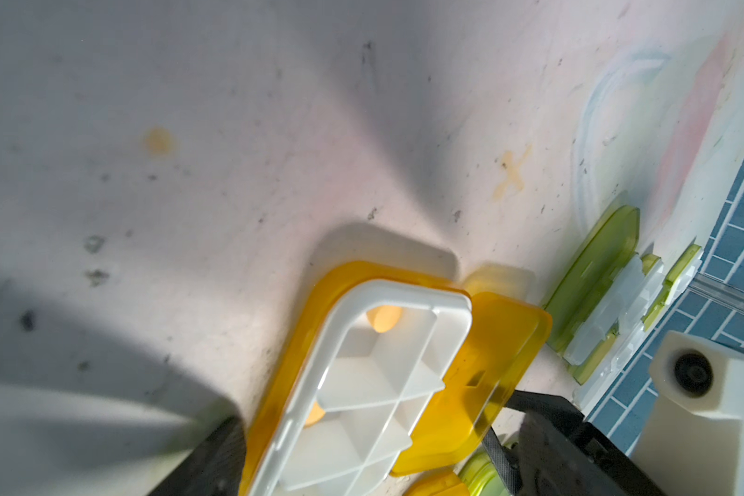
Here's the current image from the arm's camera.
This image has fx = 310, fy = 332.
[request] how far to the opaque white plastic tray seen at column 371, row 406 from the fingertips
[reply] around 0.5 centimetres
